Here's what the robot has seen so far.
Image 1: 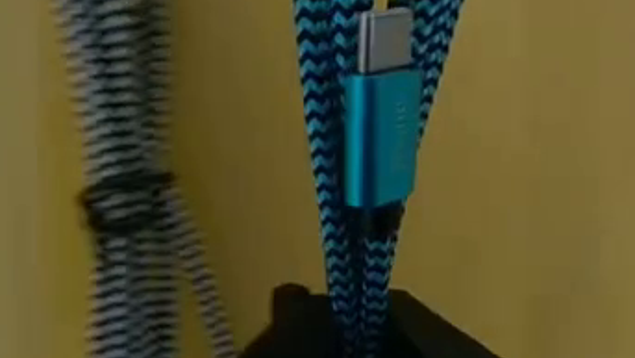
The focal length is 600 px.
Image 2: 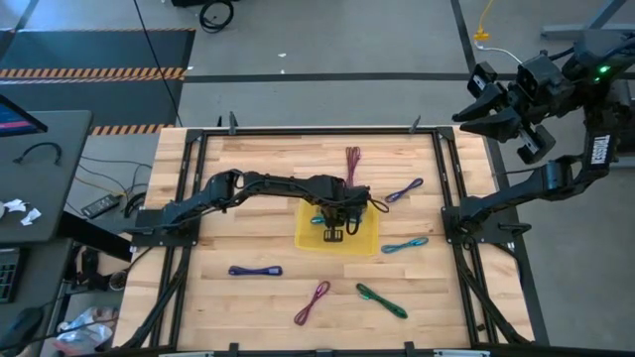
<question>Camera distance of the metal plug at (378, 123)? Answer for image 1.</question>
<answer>Approximately 78 mm.</answer>
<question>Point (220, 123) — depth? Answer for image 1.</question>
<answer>124 mm from the camera.</answer>
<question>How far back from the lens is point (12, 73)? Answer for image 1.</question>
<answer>I'd say 124 mm.</answer>
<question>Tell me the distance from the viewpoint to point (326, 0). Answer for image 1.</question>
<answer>Its depth is about 78 mm.</answer>
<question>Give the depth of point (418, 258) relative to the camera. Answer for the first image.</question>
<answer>Roughly 129 mm.</answer>
